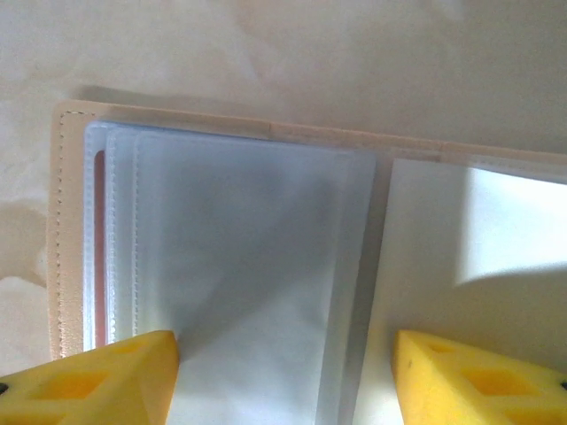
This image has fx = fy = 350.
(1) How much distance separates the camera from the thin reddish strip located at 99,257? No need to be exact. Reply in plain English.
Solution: The depth at the thin reddish strip located at 99,257 is 10 cm.
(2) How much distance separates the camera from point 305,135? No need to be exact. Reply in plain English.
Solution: The depth at point 305,135 is 9 cm.
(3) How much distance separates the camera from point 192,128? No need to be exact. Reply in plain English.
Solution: The depth at point 192,128 is 10 cm.
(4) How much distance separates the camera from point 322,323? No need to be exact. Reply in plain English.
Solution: The depth at point 322,323 is 9 cm.
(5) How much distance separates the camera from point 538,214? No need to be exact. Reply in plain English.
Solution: The depth at point 538,214 is 7 cm.
